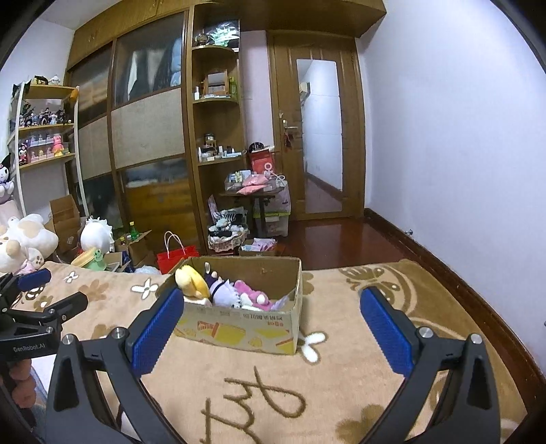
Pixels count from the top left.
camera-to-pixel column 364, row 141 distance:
1.85 m
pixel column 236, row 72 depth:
1.27 m
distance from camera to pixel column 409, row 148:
1.26 m
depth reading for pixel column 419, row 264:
1.23 m
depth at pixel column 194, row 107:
1.17 m
